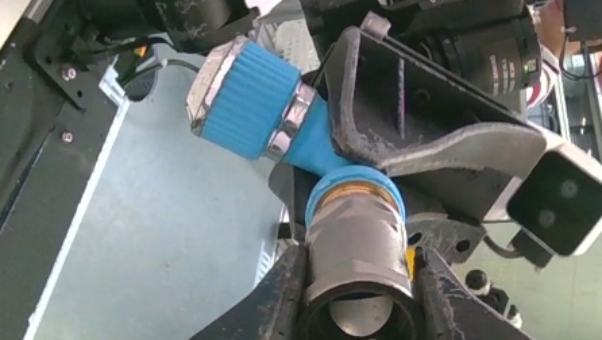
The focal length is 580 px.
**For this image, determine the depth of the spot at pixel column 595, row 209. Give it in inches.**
10 inches

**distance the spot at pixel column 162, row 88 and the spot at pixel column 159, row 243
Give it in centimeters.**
17 centimeters

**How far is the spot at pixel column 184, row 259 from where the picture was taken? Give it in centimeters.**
67 centimeters

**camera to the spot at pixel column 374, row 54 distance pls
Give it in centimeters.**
23 centimeters

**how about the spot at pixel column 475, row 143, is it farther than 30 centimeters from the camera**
nope

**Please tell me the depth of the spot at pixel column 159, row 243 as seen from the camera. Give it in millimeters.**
633 millimeters

